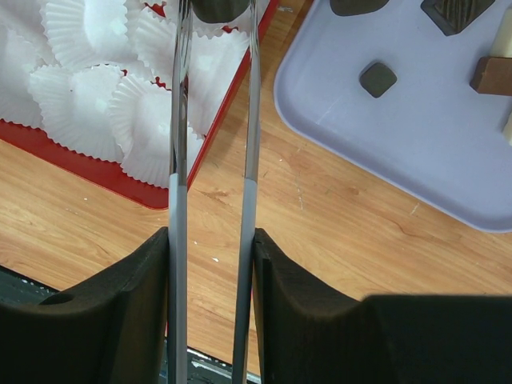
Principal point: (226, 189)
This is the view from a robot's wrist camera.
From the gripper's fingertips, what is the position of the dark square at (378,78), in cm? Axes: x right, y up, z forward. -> (10.5, 9.2, 7.3)
